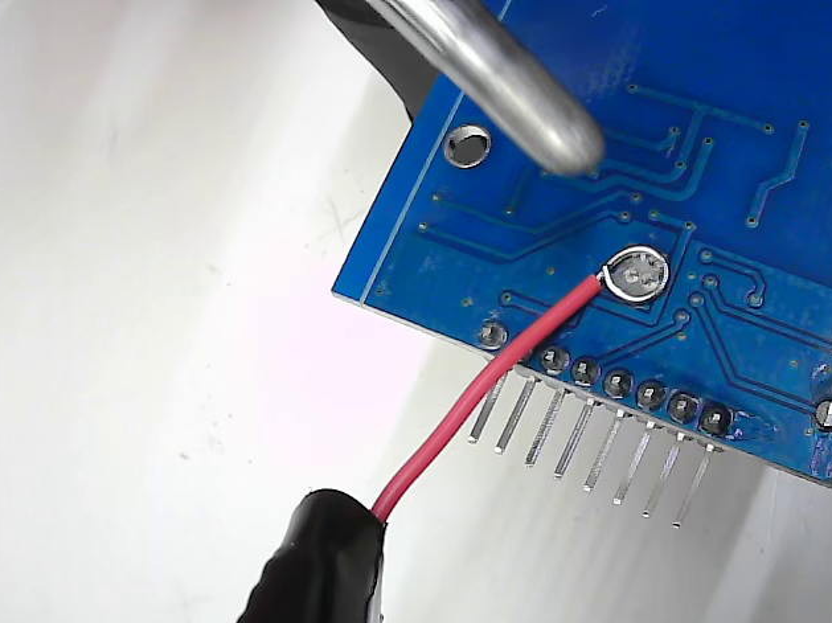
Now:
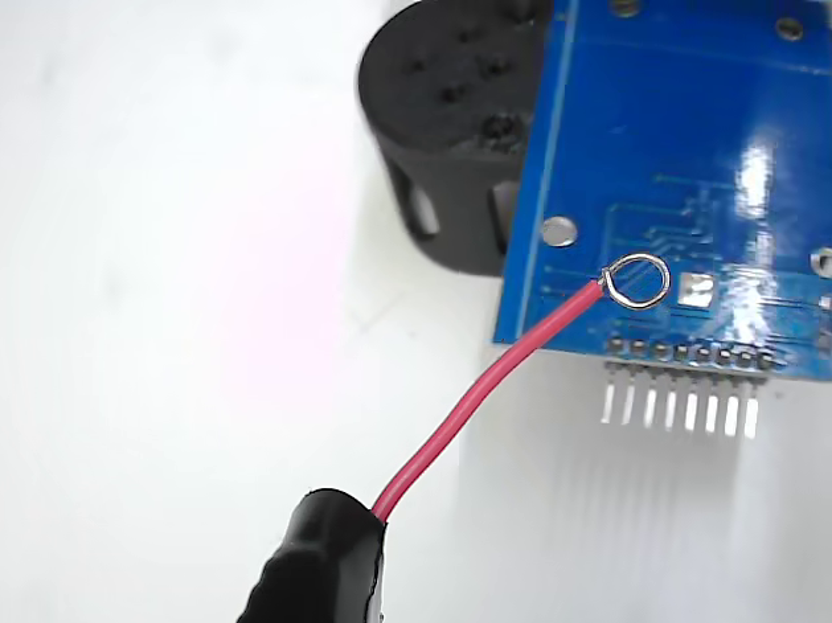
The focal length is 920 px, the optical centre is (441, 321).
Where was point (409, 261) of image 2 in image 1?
hidden
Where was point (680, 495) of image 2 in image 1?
[655, 529]
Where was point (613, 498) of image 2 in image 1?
[567, 508]
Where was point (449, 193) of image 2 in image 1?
[401, 71]
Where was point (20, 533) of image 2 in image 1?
out of view
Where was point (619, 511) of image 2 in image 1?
[570, 527]
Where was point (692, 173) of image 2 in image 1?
[693, 90]
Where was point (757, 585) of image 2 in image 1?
out of view
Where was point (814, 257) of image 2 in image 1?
out of view
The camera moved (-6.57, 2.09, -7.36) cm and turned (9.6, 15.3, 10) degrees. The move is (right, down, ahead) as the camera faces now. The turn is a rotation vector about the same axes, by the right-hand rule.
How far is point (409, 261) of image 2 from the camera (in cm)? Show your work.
Match in image 1: hidden, so can't triangulate
Depth ≈ 30.6 cm
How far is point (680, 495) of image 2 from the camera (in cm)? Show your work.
Match in image 1: (655, 529)
Lens distortion: too large to triangulate
Depth ≈ 26.2 cm
